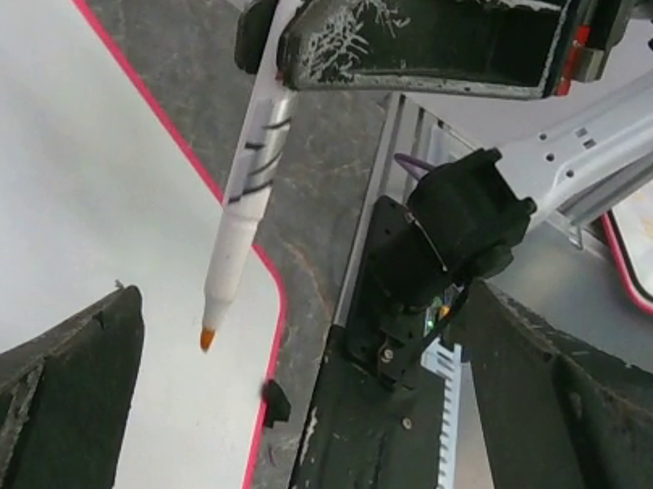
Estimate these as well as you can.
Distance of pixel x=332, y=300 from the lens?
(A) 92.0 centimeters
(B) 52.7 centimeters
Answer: B
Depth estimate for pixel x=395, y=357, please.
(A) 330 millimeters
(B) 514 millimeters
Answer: B
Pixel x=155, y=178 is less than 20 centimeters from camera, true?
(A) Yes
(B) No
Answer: B
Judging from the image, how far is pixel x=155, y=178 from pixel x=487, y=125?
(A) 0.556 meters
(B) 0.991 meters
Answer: A
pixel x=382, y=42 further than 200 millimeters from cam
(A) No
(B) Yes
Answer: A
